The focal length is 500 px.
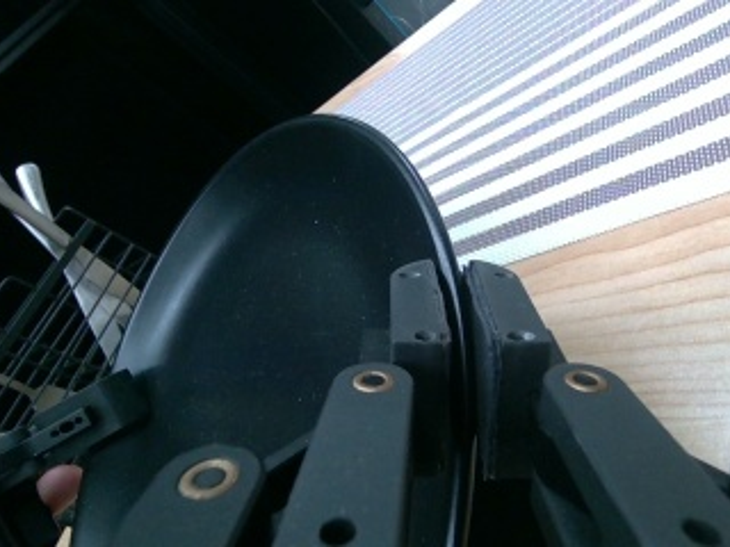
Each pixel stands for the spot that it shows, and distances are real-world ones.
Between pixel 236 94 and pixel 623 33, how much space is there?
1.412m

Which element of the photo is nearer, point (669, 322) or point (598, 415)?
point (598, 415)

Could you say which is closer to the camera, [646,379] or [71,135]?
[646,379]

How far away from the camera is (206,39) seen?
4.637 feet

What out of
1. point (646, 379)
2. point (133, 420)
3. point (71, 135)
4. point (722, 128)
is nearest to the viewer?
point (646, 379)

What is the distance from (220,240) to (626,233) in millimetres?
174

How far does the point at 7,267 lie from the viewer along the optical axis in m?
1.092

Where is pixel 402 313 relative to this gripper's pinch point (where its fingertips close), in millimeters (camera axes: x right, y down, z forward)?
(-12, 0, -27)

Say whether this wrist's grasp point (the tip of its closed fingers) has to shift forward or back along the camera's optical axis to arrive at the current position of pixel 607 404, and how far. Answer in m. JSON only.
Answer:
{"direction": "back", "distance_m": 0.050}

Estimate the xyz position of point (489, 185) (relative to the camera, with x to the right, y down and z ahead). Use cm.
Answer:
(6.8, -4.8, 26.4)

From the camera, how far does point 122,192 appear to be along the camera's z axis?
1.262 m

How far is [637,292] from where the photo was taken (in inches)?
6.46

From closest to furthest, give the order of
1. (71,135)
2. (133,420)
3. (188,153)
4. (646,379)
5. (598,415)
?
(598,415) → (646,379) → (133,420) → (71,135) → (188,153)

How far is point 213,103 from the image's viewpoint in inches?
57.66

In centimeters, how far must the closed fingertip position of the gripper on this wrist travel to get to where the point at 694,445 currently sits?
8.4

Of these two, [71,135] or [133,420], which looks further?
[71,135]

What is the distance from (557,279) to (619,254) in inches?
1.02

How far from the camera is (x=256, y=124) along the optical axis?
155.0cm

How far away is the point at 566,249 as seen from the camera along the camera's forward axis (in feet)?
0.652

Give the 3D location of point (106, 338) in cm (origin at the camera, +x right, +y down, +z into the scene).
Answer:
(-20.8, 5.3, 41.9)

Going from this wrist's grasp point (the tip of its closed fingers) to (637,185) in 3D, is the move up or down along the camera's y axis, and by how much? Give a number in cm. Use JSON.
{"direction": "up", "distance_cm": 4.1}

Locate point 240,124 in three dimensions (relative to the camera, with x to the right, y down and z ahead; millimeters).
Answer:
(-366, -446, 1511)

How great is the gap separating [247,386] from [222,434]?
2.1 centimetres

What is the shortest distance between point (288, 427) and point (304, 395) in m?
0.013

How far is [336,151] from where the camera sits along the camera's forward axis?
0.597 feet

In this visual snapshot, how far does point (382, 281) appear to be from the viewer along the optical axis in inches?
6.34

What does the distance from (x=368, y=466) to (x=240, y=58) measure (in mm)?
1593
